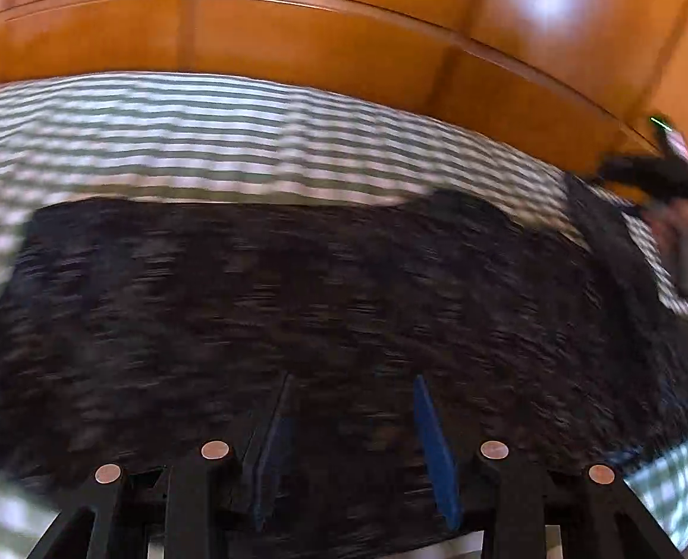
Camera-to-point (367, 14) range?
Answer: The depth is 0.433 m.
Quick one: how much further out is point (361, 104) than point (602, 418)?
Answer: Something like 0.270 m.
Measured from the camera, is point (631, 71) farther than point (398, 473)?
Answer: Yes.
How long would a straight line from point (367, 14) to point (200, 413) be?
Answer: Around 0.537 m.
Which one is more distant from the lens: point (200, 413) or point (124, 147)?
Answer: I'd go with point (124, 147).
